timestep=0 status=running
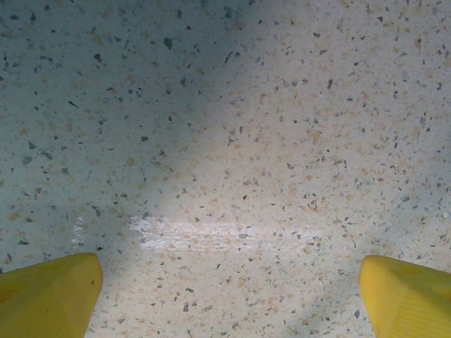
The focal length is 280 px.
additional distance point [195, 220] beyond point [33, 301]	65 millimetres
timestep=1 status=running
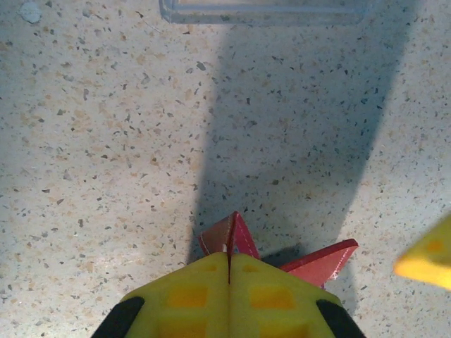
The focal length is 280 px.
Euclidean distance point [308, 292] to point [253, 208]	92 millimetres
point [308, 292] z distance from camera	65 millimetres
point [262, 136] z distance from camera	149 millimetres
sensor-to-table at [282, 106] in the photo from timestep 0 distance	123 millimetres
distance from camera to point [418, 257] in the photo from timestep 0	157 millimetres
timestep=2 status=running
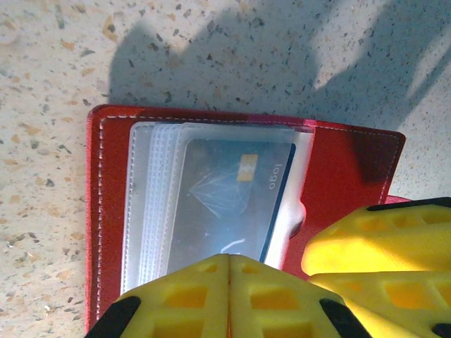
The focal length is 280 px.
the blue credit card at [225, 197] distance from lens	106 millimetres
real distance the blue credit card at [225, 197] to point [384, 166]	123 millimetres
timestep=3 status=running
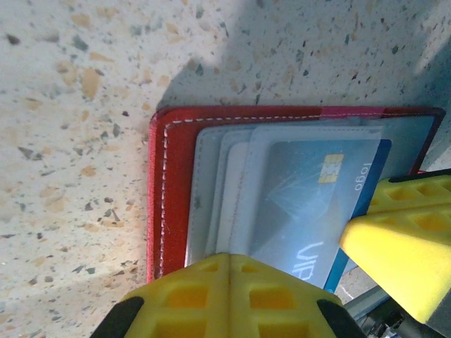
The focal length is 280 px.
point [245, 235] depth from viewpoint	90 millimetres
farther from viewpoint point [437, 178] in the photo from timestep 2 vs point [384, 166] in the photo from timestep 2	point [437, 178] in the photo from timestep 2
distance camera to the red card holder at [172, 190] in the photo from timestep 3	73 millimetres
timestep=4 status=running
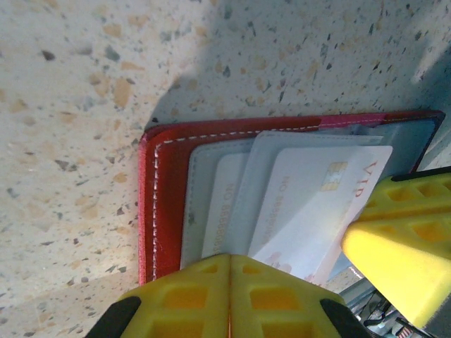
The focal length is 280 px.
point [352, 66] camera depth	89 millimetres
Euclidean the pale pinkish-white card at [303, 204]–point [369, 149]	32 millimetres
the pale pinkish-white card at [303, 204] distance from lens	100 millimetres
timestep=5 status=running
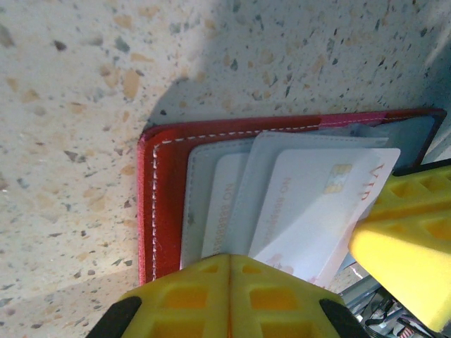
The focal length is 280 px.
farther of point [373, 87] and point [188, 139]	point [373, 87]
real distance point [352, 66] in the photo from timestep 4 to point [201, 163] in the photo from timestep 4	60 millimetres
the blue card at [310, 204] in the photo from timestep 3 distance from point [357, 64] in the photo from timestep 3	52 millimetres
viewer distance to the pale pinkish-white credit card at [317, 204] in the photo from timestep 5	100 millimetres
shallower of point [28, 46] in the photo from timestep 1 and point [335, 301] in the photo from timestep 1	point [335, 301] in the photo from timestep 1
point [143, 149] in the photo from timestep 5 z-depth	61 millimetres
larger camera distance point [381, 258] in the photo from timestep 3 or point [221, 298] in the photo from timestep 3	point [381, 258] in the photo from timestep 3
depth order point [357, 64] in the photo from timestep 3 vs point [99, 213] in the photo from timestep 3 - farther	point [357, 64] in the photo from timestep 3
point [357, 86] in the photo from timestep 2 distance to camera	153 millimetres
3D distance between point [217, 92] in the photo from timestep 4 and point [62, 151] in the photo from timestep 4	36 millimetres
